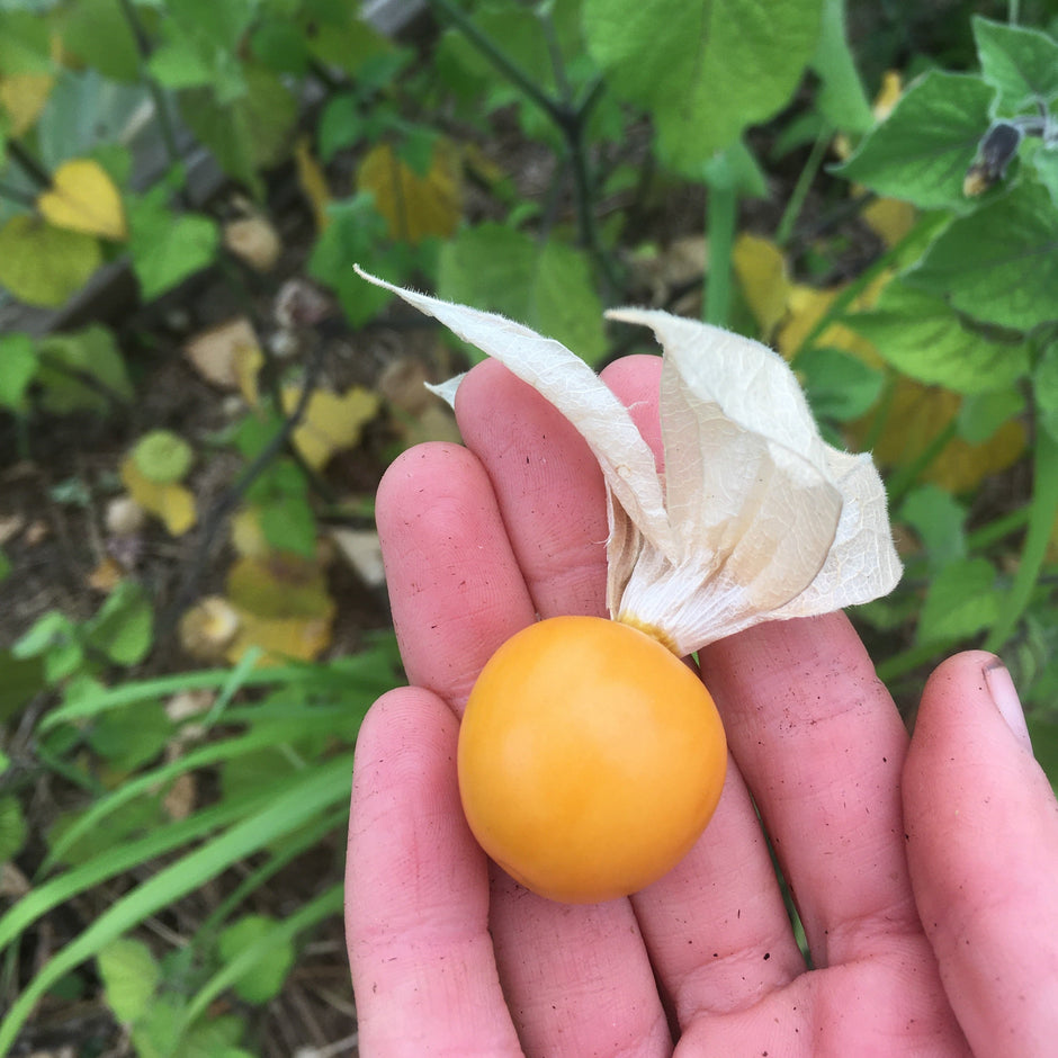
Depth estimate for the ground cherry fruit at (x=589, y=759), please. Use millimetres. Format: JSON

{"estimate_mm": 114}

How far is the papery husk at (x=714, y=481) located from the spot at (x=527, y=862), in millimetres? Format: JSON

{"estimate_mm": 40}

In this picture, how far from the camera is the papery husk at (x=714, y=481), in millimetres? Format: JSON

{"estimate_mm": 124}

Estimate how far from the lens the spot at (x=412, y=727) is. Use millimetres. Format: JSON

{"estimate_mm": 131}

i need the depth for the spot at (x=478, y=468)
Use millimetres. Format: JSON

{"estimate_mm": 141}

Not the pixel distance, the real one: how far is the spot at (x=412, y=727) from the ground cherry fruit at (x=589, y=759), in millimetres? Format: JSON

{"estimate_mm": 24}

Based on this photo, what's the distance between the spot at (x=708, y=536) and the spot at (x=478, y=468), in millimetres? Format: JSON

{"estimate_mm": 28}

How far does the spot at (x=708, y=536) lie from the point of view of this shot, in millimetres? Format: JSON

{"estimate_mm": 128}

